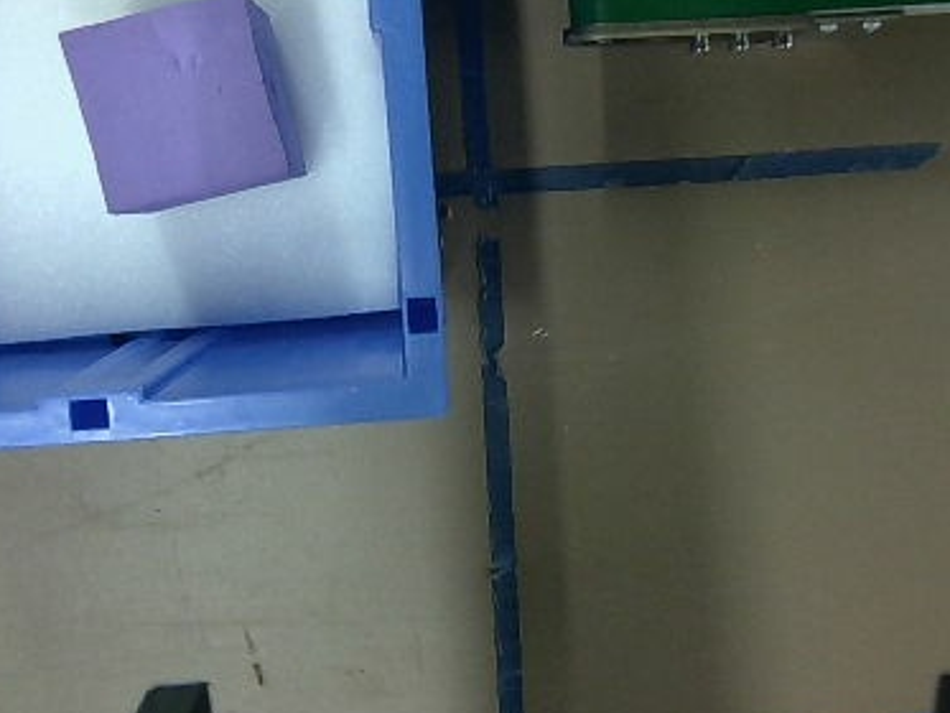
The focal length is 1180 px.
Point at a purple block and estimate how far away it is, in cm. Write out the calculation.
Pixel: (179, 90)
Opposite edges: (160, 8), (206, 198)
Span in pixels = sqrt((206 - 160)^2 + (198 - 8)^2) = 195 px
Real span: about 6.1 cm
Depth = focal length * real span / span in pixels = 1180 * 6.1 / 195 = 36.9 cm
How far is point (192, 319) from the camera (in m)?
0.436
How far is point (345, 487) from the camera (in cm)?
47.2
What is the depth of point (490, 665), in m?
0.480
